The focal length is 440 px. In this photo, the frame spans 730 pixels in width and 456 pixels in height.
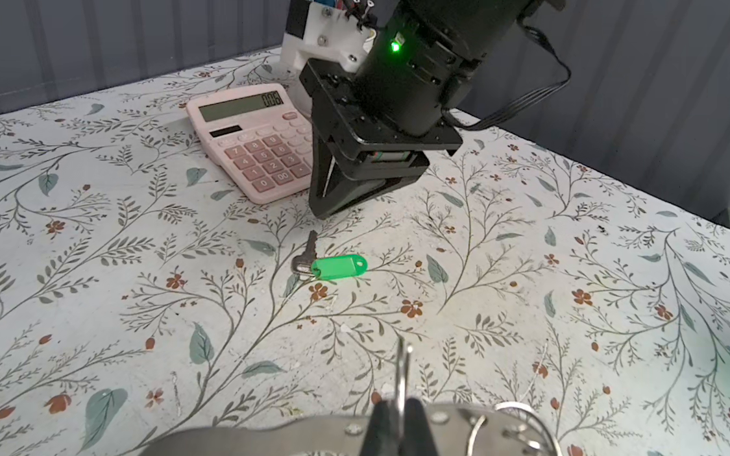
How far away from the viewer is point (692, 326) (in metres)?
0.386

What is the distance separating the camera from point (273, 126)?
0.485m

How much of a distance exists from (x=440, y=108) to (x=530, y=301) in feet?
0.699

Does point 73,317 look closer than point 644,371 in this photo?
Yes

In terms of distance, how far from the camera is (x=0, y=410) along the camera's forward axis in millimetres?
268

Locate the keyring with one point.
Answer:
(339, 267)

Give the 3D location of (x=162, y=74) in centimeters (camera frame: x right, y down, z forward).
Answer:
(-29.0, -20.9, 63.3)

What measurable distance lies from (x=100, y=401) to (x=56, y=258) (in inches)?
5.00

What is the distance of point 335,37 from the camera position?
29.4 centimetres

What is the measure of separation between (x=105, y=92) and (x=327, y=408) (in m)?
0.455

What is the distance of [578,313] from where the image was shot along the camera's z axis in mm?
378

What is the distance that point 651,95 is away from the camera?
0.540 metres

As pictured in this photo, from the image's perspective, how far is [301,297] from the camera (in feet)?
1.151

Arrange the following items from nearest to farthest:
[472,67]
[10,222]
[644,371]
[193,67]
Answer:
[472,67] < [644,371] < [10,222] < [193,67]

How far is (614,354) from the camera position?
352mm

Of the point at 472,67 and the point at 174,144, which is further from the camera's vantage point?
the point at 174,144

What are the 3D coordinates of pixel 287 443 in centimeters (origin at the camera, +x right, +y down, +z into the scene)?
(-4.4, 11.5, 27.3)

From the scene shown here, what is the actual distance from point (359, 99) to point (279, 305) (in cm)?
16.5
